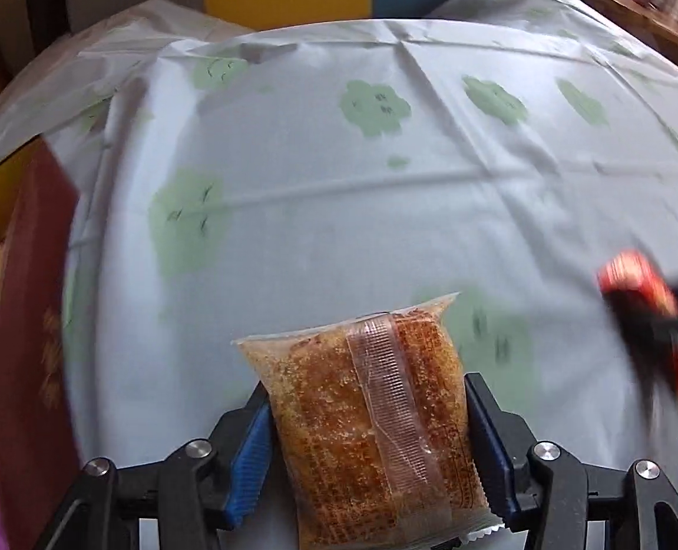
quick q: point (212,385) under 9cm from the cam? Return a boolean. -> false
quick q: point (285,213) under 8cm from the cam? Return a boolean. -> false
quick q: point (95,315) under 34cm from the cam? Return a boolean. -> true
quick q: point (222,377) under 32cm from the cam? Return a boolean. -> true
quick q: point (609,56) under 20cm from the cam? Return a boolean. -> false
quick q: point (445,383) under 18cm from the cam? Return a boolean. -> true
